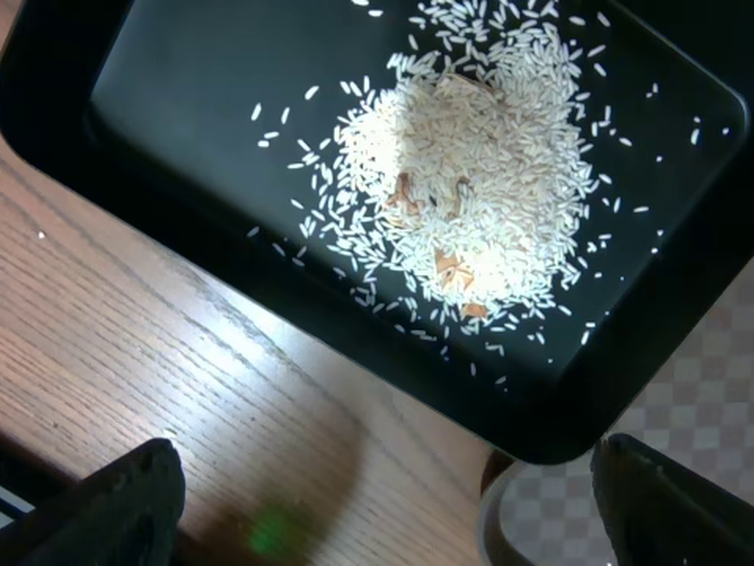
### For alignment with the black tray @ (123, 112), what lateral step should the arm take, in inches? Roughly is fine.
4 inches left to line up with the black tray @ (123, 112).

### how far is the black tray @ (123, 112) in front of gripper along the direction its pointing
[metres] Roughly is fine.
0.16 metres or so.

